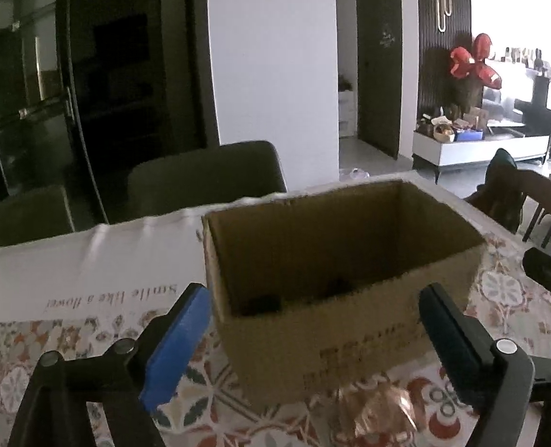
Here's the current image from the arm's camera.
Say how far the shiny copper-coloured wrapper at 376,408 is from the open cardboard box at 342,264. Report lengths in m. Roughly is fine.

0.19m.

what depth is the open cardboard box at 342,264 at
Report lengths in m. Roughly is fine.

0.36m.

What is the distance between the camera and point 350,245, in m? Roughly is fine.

0.35m.

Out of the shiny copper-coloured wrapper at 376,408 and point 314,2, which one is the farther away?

Point 314,2.

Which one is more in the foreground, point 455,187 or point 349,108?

Point 455,187.

